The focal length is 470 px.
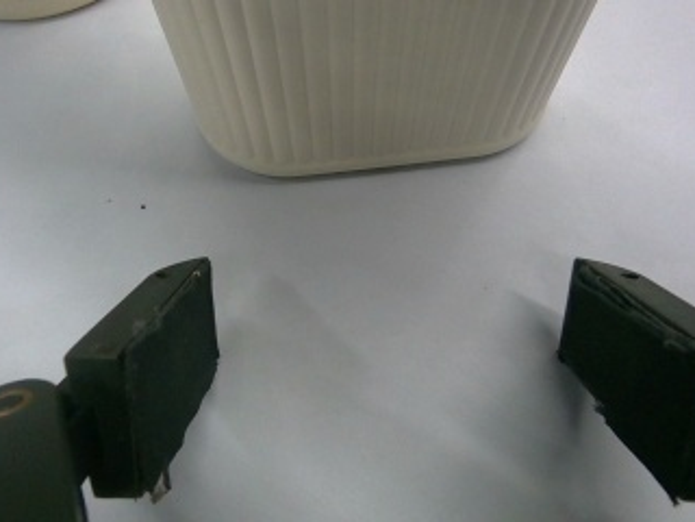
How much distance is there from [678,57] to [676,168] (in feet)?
0.152

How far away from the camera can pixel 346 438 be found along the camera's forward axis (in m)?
0.096

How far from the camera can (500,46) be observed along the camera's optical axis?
9.7 cm

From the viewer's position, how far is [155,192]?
12.4cm

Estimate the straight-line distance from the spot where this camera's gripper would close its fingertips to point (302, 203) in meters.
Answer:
0.033

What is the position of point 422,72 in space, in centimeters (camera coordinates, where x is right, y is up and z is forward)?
(1.6, 4.0, 10.1)

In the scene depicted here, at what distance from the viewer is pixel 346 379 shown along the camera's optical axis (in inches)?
3.99

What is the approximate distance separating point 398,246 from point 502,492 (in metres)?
0.058

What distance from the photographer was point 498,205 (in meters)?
0.122

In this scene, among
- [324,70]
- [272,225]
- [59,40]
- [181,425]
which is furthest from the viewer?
[59,40]

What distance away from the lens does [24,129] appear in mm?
134

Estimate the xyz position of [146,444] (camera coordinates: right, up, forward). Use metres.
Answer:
(-0.027, -0.025, 0.064)

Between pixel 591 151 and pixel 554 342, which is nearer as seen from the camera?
pixel 554 342

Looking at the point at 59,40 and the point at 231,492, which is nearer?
the point at 231,492

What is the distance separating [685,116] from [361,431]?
0.423 ft

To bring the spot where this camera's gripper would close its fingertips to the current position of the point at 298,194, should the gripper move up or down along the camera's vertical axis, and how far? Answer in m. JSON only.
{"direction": "up", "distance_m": 0.026}

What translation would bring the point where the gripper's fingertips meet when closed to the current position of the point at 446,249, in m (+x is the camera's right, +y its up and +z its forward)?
(0.015, 0.011, 0.004)

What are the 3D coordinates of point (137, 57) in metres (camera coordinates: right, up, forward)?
(-0.066, 0.064, 0.148)

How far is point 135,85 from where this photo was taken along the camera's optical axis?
142 mm

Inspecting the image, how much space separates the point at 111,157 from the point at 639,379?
132mm

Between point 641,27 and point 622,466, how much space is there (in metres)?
0.139

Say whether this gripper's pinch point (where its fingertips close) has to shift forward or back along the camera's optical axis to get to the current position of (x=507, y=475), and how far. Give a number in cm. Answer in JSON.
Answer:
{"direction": "back", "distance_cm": 2.0}

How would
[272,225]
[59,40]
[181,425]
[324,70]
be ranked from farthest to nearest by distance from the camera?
[59,40]
[272,225]
[324,70]
[181,425]

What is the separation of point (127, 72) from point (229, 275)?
0.079 m

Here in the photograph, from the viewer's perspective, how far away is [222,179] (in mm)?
126

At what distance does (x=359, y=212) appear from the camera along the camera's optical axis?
0.121 meters

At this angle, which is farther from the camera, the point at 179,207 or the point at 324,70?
the point at 179,207
